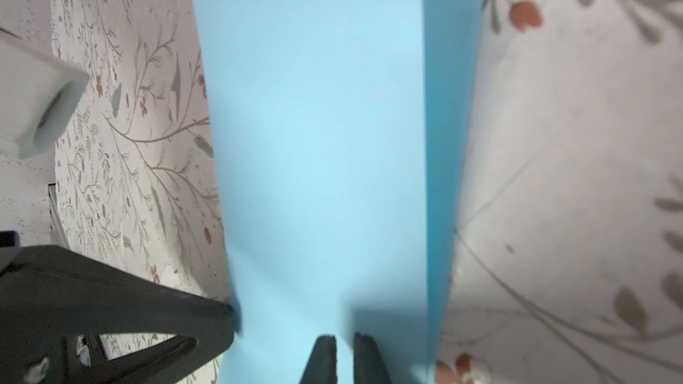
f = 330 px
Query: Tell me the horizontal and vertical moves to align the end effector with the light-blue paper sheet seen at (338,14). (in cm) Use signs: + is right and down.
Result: -0.1, -8.1
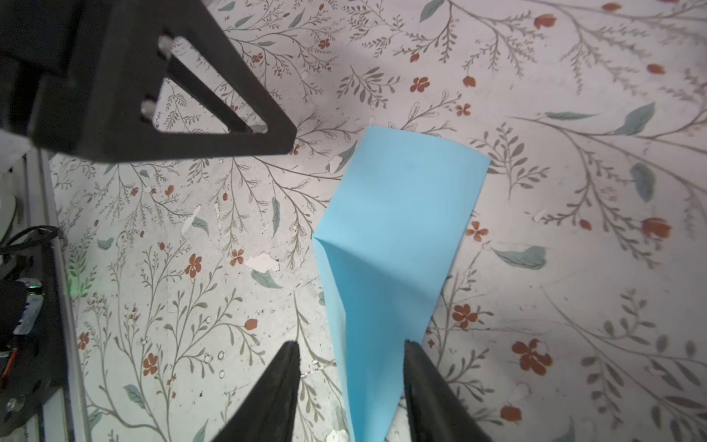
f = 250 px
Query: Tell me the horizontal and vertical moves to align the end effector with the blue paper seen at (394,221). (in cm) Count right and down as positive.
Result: +3.3, -0.3
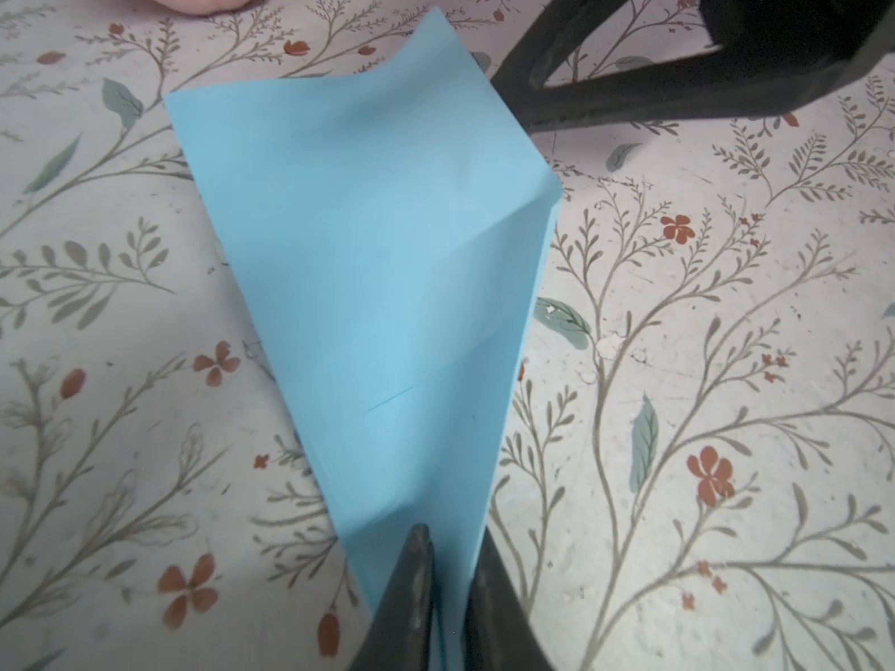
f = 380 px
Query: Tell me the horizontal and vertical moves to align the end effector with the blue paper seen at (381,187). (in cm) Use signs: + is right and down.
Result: -2.2, -7.0
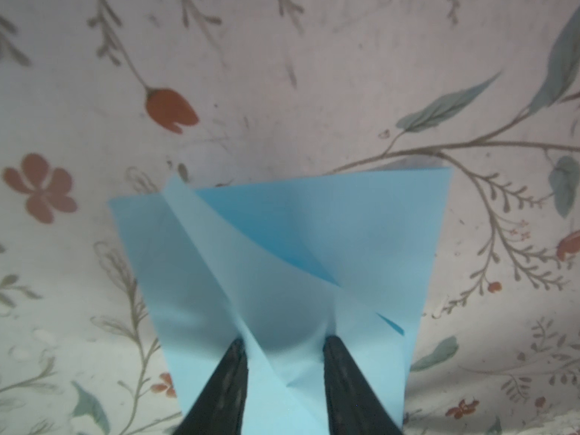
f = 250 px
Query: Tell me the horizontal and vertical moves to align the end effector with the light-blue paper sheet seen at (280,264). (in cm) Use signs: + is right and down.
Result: -0.2, -3.6
